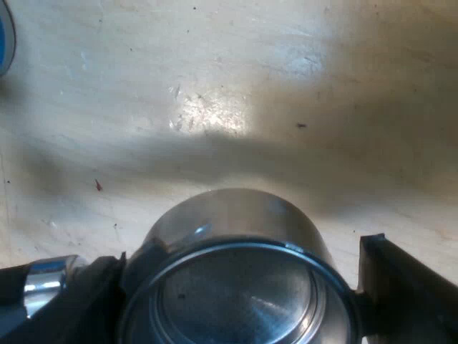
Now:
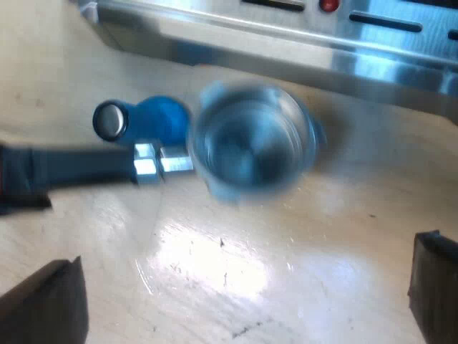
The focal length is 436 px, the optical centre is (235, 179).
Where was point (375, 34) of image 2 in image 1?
out of view
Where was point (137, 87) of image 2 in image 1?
out of view
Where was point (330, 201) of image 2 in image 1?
[236, 111]
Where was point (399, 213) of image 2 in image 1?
[341, 119]
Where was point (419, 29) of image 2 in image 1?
out of view
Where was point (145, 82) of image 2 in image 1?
out of view
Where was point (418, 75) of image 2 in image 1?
out of view
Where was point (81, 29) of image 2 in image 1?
out of view
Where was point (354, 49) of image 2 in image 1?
out of view
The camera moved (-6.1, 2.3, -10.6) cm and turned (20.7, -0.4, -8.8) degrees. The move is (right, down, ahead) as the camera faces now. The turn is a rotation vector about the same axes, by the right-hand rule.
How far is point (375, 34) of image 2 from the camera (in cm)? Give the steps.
Match in image 1: out of view, so can't triangulate
Depth by eye ~ 22.3 cm
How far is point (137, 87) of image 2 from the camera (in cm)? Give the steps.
Match in image 1: out of view, so can't triangulate
Depth by eye ~ 32.5 cm
